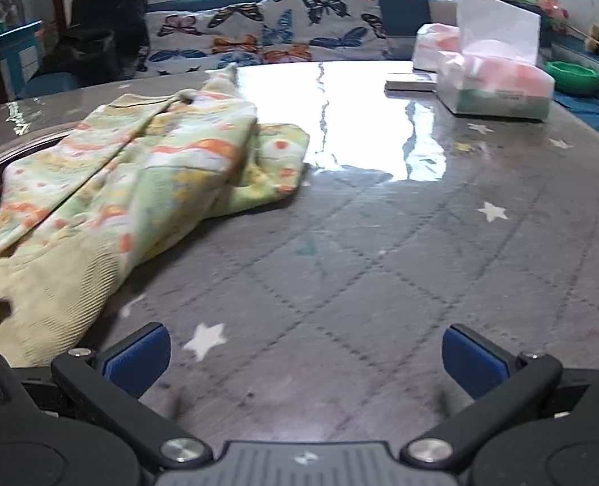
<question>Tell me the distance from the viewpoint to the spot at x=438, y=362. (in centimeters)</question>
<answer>~15.2cm</answer>
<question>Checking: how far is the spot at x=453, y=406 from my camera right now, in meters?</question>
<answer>~0.134m</answer>
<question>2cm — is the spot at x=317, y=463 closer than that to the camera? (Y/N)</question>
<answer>N</answer>
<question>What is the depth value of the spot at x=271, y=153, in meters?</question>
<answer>~0.264m</answer>
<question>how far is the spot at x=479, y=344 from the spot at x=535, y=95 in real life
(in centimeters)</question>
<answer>~39.3cm</answer>
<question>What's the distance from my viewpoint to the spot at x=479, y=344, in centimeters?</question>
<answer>~10.2cm</answer>
